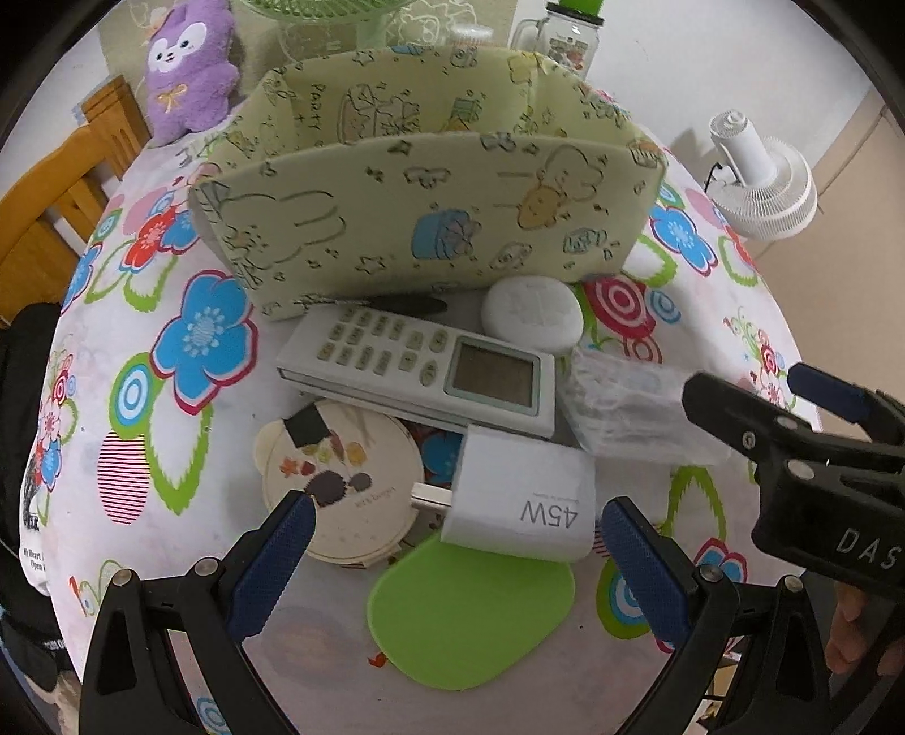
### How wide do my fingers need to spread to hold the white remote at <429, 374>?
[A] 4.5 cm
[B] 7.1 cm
A

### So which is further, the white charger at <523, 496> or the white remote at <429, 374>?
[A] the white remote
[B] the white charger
A

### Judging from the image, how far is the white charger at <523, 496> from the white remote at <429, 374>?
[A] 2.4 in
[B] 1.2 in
A

